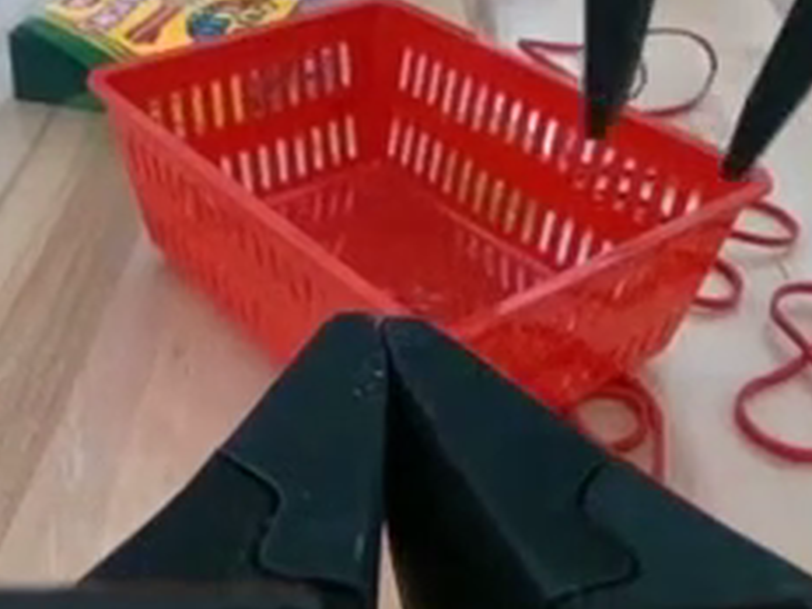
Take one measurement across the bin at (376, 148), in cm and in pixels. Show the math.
Physical size ≈ 17.3 cm
Edge pixels: (93, 77), (681, 321)
Size in pixels = √((681 − 93)² + (321 − 77)²) = 637 px
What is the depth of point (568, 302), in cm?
24.9
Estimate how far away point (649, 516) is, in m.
0.066
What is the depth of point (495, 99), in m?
0.341
